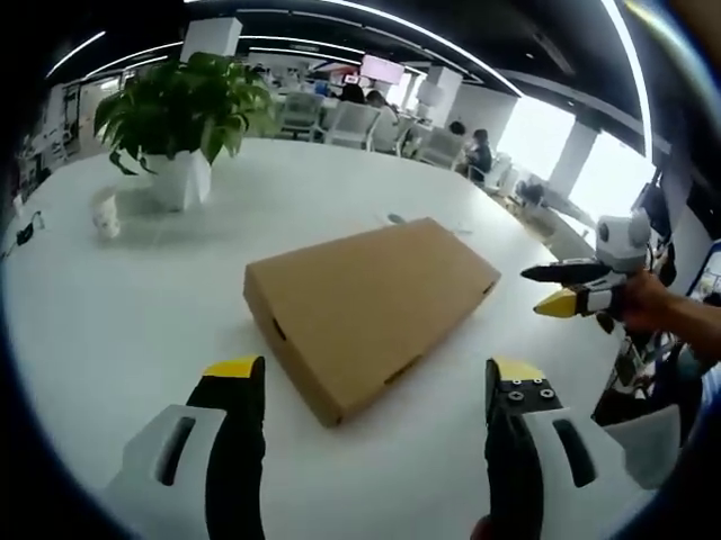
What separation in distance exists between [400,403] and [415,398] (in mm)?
19

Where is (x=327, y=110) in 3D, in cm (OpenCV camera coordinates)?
(-52.0, -181.5, 242.4)

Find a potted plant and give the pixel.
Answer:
(180,113)

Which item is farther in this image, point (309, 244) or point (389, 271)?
point (309, 244)

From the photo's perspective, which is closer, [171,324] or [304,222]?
[171,324]

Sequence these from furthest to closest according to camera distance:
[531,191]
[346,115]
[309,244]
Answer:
[531,191]
[346,115]
[309,244]

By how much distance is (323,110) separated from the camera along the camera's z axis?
250.9 cm

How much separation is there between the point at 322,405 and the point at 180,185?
0.428 m

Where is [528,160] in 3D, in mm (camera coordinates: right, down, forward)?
(3371, -2170, 3936)

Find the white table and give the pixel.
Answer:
(124, 304)

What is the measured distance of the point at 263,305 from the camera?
18.8 centimetres

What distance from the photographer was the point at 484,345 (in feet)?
1.057

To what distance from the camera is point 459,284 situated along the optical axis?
268mm

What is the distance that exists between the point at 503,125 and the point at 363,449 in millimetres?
6142

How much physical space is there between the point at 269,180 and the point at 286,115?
2561 mm

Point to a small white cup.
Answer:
(106, 216)

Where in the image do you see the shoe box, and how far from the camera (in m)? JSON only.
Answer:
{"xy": [366, 302], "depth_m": 0.210}

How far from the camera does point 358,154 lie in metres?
0.894

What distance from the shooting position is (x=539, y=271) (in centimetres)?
27.7

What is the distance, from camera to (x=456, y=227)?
0.613 metres

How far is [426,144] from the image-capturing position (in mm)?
2819
